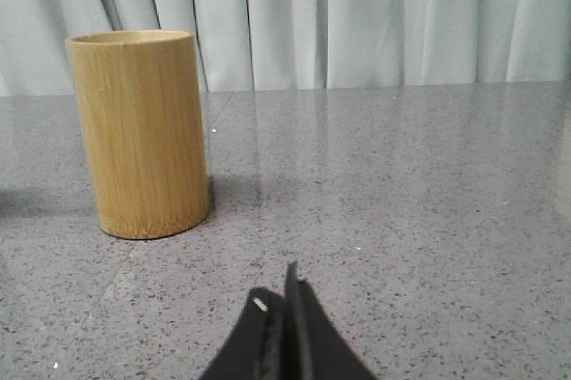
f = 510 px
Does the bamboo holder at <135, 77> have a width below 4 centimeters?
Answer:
No
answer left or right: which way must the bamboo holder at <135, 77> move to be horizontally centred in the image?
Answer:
Right
